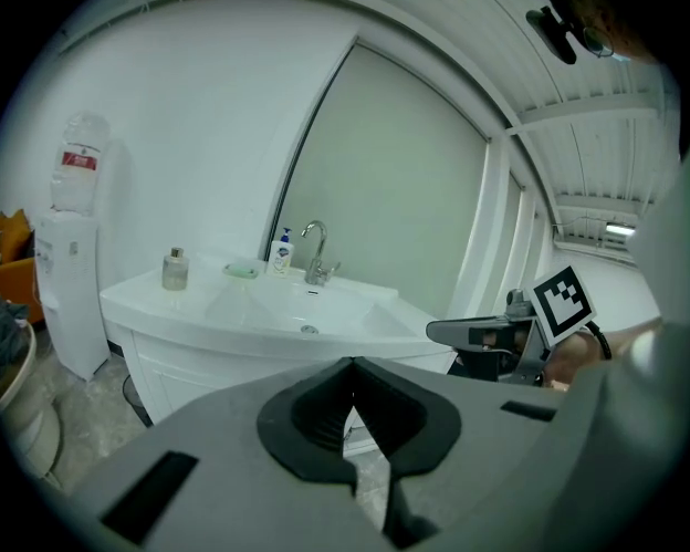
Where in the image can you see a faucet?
(316, 253)

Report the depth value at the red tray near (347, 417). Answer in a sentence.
I can't answer that: there isn't a red tray in the photo.

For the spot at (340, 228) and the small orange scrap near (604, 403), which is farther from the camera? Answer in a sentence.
I can't answer that: there isn't a small orange scrap in the photo.

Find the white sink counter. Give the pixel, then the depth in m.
(215, 299), 0.382 m

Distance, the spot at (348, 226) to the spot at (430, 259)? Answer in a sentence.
The estimated distance from the spot at (430, 259) to the spot at (348, 226) is 0.711 m.

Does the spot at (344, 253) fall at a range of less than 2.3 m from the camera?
yep

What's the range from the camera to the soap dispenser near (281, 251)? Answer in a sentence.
Judging by eye, the soap dispenser near (281, 251) is 0.637 m from the camera.

